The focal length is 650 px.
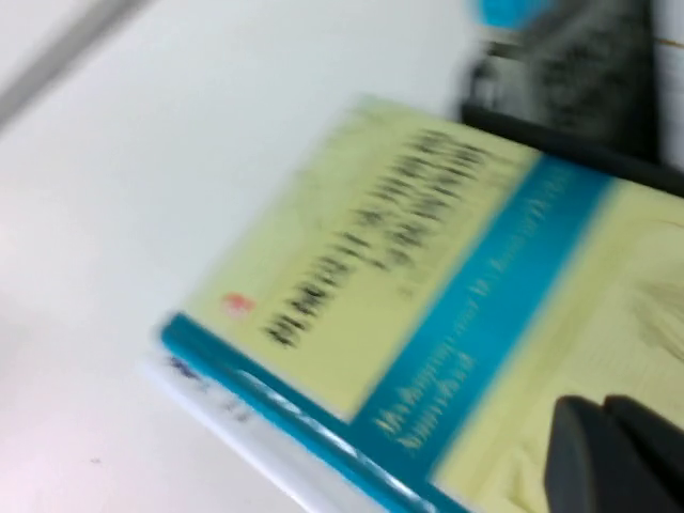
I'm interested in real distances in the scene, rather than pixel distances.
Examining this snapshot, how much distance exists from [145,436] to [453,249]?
0.713 feet

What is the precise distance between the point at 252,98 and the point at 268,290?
0.265m

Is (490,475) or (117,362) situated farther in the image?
(117,362)

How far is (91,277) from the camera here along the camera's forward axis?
47.5cm

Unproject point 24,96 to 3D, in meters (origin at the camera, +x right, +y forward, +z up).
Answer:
(-0.321, 0.664, 0.176)

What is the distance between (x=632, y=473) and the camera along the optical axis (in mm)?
87

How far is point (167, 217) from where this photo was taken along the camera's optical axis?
489mm

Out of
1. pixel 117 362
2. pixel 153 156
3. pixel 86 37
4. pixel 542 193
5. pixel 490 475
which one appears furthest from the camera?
pixel 86 37

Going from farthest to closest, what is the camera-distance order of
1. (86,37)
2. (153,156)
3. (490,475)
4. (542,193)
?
(86,37) → (153,156) → (542,193) → (490,475)

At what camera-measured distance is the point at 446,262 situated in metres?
0.312

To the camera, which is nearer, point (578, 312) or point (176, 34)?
point (578, 312)

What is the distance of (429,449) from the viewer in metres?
0.264

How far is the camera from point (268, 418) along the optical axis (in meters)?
0.291

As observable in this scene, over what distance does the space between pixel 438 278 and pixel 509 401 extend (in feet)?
0.222

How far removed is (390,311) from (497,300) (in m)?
0.049

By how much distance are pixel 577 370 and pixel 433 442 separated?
2.64 inches

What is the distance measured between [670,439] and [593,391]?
6.94 inches

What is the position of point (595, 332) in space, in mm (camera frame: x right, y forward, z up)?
(109, 277, -27)

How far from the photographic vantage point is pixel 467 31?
51.9 centimetres

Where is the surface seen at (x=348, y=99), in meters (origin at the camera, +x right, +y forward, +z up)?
(0.007, 0.510, 0.134)

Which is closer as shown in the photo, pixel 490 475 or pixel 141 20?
pixel 490 475

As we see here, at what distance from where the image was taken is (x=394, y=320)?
0.299 m

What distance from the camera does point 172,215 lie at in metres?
0.489
